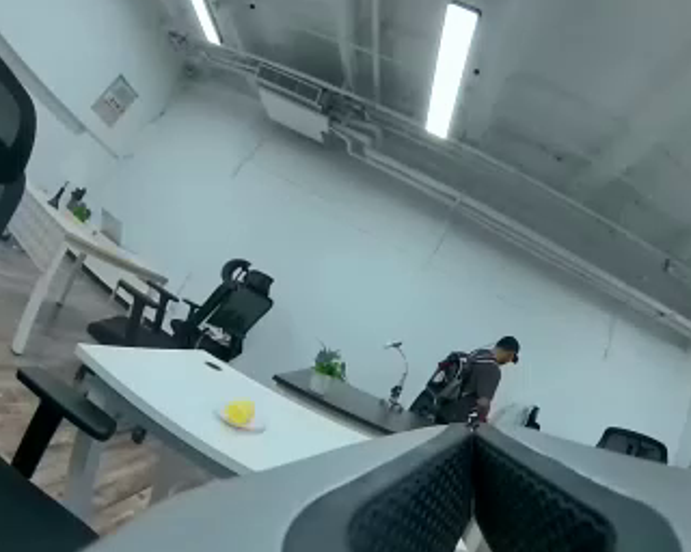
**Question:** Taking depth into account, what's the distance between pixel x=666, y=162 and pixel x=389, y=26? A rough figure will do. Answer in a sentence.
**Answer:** My estimate is 308 cm.

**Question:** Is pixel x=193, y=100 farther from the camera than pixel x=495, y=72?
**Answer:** yep

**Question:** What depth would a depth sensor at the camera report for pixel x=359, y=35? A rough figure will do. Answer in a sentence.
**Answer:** It's about 292 cm away.

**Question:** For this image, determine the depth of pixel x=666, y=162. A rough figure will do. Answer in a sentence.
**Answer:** That's 200 cm.

